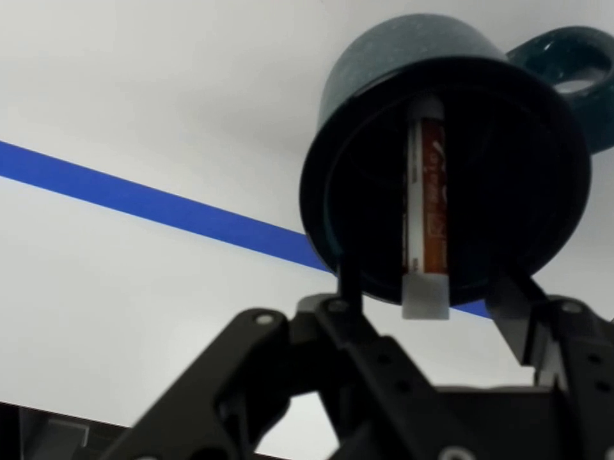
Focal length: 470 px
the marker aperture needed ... 16 mm
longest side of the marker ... 89 mm
